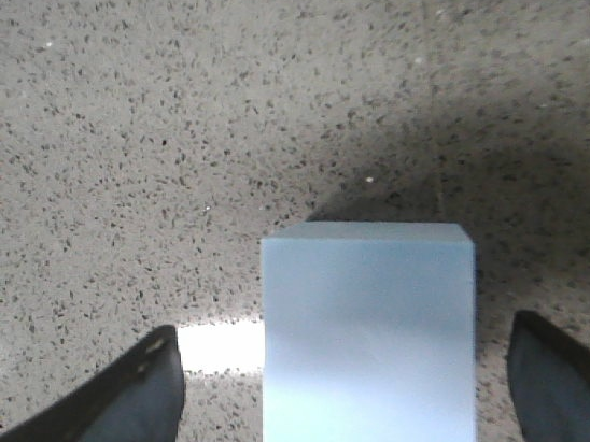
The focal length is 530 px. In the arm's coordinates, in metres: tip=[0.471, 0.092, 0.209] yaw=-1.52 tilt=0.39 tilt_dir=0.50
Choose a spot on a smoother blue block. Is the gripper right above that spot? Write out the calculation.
Smoother blue block: pixel (369, 301)
Spot straight below the gripper: (375, 326)
Error right in the picture ≈ -0.002 m
Error up in the picture ≈ 0.008 m
Picture right, in the arm's axes = (cos(yaw), sin(yaw)) = (cos(-1.52), sin(-1.52)) = (0.051, -0.999)
Picture up, in the arm's axes = (-sin(yaw), cos(yaw)) = (0.999, 0.051)
Move = error right * picture right + error up * picture up = -0.002 * (0.051, -0.999) + 0.008 * (0.999, 0.051) = (0.008, 0.002) m
Goal = tip + move = (0.471, 0.092) + (0.008, 0.002) = (0.479, 0.094) m
Distance to move = sqrt(0.008^2 + 0.002^2) = 0.008 m
Lined up (within 0.02 m)? 0.008 < 0.02, so yes
